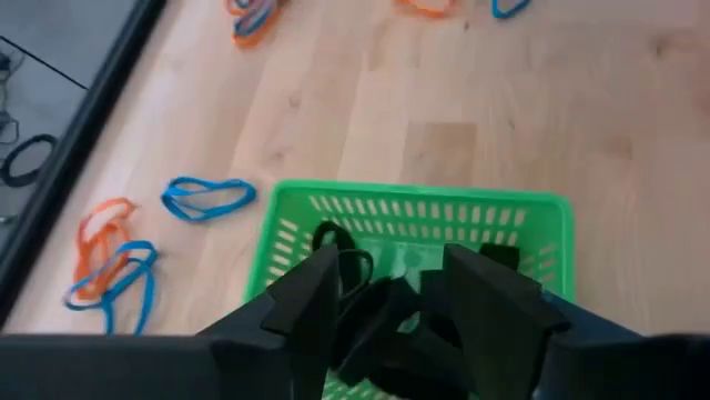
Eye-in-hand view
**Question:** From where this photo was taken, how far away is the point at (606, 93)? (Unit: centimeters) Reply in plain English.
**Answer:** From the viewpoint of this photo, the point at (606, 93) is 23.6 centimeters away.

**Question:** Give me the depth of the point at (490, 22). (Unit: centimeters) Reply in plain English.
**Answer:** The point at (490, 22) lies at roughly 28.2 centimeters from the camera.

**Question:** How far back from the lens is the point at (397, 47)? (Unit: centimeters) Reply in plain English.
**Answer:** The point at (397, 47) lies at roughly 29.6 centimeters from the camera.

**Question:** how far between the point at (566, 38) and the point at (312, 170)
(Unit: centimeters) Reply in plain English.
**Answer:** A straight line from the point at (566, 38) to the point at (312, 170) would be 21.0 centimeters long.

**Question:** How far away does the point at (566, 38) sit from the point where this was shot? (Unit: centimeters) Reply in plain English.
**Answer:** Seen from the camera, the point at (566, 38) lies at a depth of 26.0 centimeters.

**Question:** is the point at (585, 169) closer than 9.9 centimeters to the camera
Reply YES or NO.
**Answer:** NO

